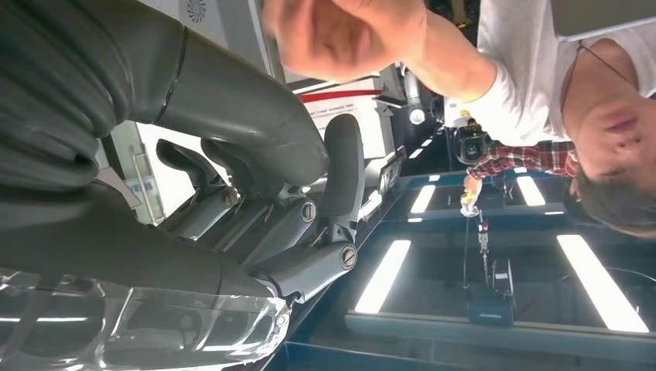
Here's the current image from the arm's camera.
**Question:** How far into the scene is point (595, 347), counting from the camera in centimetres? Digits only.
**Answer:** 190

**Question:** Could you estimate how far point (626, 323) is from the camera in centimetres? Digits only.
**Answer:** 192

**Question:** From this vantage point, how far off is point (490, 331) in centimetres? Digits only.
**Answer:** 210

**Question:** Point (490, 298) and point (227, 16): which is further from the camera?
**Answer:** point (490, 298)

**Question:** For point (222, 31) and point (418, 223), whose distance to the camera is larger?
**Answer:** point (418, 223)

**Question:** Tell me the distance between point (490, 298) and point (222, 31). I need it in centimetres. Digits only.
**Answer:** 206

**Question:** Please estimate how far point (490, 331) lies from point (418, 223). I need it in centimetres. Digits only.
**Answer:** 158

